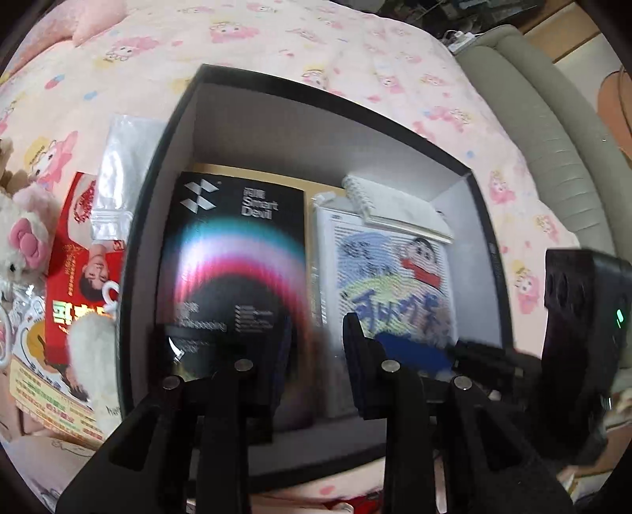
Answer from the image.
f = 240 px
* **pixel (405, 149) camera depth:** 200 mm.
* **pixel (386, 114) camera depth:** 308 mm.
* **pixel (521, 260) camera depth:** 316 mm.
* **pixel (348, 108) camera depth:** 160 mm.
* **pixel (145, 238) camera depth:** 86 mm.
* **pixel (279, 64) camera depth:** 258 mm.
